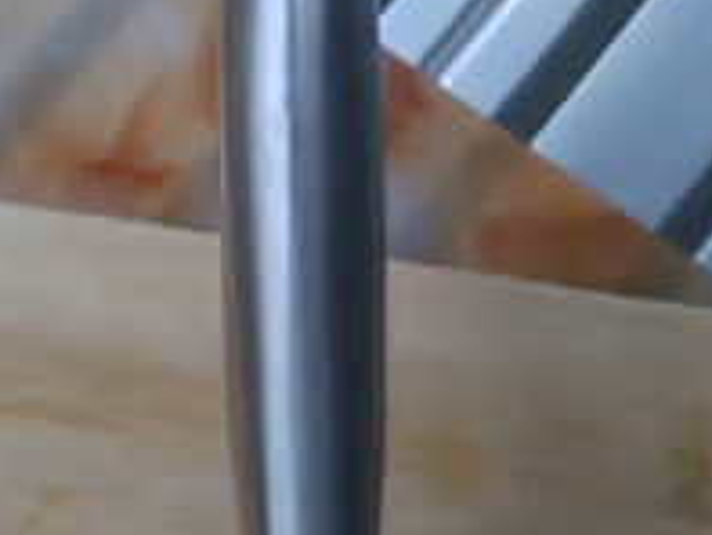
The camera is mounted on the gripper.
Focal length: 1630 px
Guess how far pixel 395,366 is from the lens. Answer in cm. 30.0
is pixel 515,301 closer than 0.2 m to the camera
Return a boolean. False
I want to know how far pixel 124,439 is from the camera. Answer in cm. 29.6
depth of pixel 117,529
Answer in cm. 29.3
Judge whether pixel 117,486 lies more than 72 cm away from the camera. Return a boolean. False
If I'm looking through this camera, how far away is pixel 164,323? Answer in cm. 30.0
